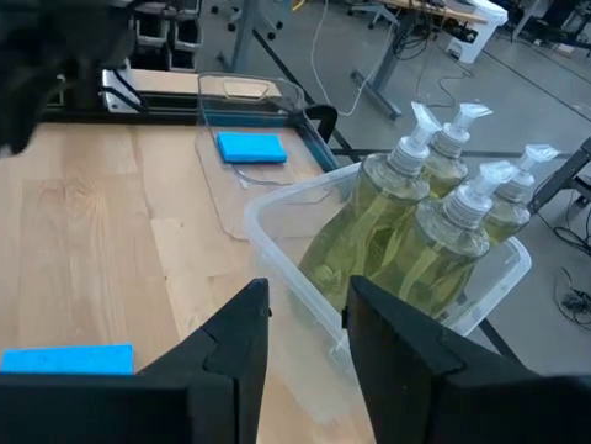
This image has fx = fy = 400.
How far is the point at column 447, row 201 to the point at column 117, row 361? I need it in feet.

1.0 ft

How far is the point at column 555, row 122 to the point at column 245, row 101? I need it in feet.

14.3 ft

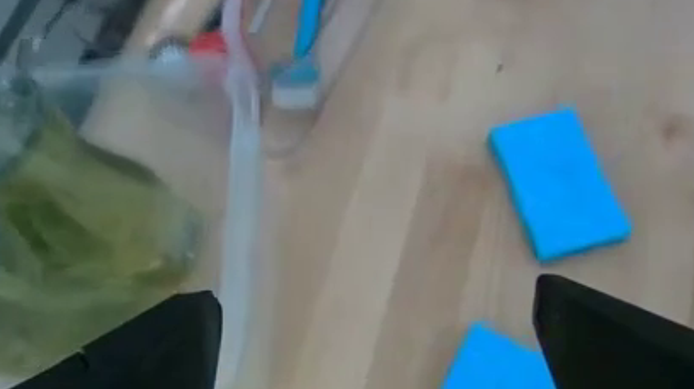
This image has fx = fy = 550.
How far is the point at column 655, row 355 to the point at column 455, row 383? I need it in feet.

0.9 ft

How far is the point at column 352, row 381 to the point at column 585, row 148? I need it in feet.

0.7 ft

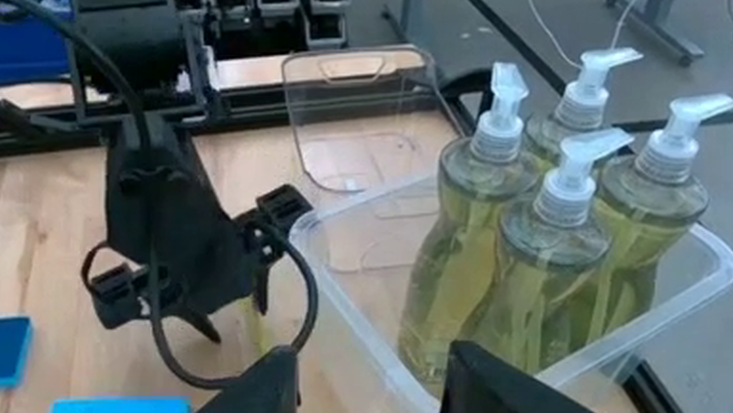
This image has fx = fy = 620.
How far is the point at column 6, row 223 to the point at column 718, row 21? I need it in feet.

11.7 ft

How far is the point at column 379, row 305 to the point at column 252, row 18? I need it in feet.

6.7 ft

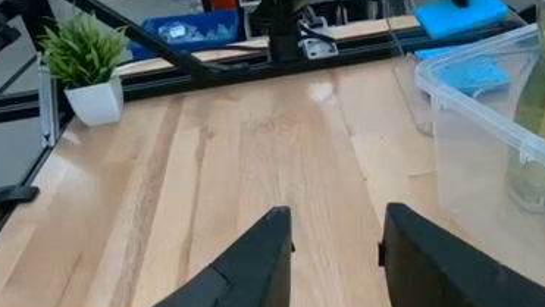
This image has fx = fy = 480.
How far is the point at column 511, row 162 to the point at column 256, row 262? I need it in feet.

1.0 ft

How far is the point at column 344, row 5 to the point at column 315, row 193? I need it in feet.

6.6 ft

